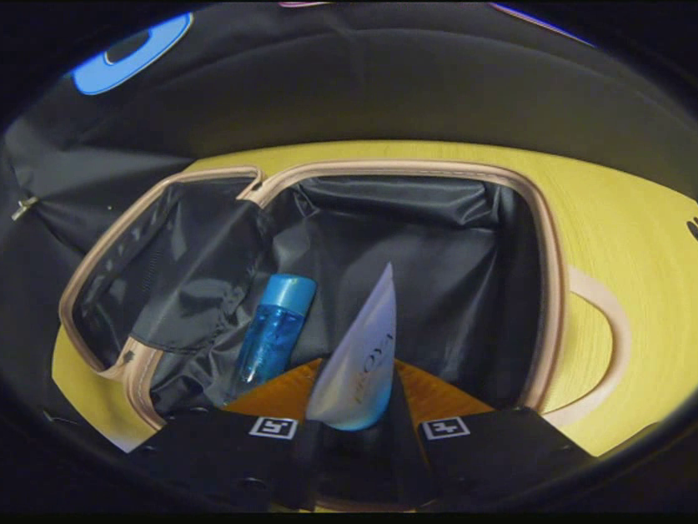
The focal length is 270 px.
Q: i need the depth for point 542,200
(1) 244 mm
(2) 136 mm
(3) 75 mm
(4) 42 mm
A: 2
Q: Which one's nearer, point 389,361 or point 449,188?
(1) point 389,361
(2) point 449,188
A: 1
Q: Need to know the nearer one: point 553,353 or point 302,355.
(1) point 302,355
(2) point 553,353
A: 2
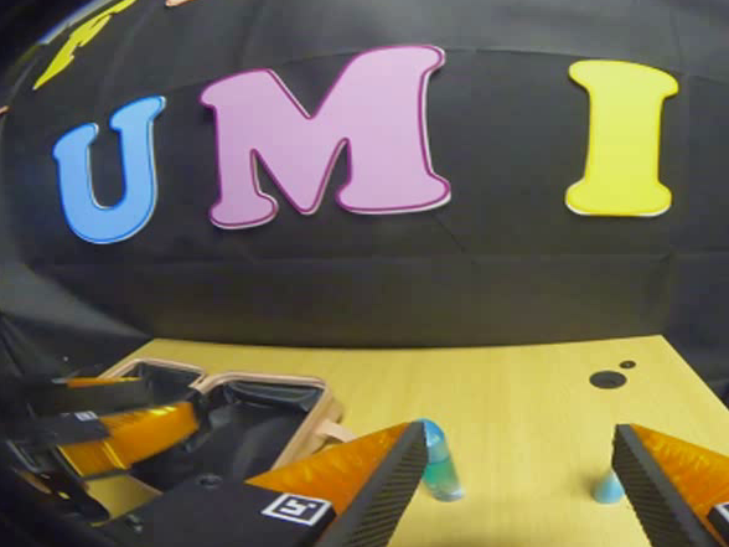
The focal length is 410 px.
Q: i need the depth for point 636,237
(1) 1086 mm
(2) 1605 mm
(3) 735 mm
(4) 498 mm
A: 4
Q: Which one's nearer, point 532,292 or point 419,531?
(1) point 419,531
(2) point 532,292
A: 1
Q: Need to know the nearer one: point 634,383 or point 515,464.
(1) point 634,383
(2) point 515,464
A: 2
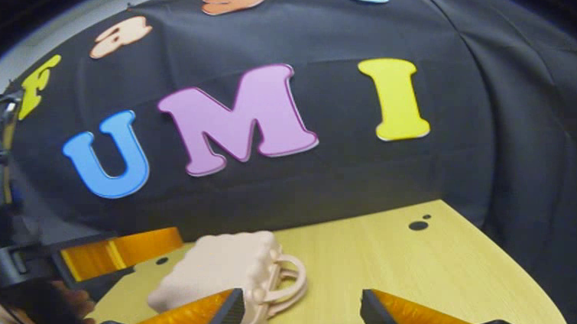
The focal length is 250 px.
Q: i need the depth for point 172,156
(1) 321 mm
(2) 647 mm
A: 2
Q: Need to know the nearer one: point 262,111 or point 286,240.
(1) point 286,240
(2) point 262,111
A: 2
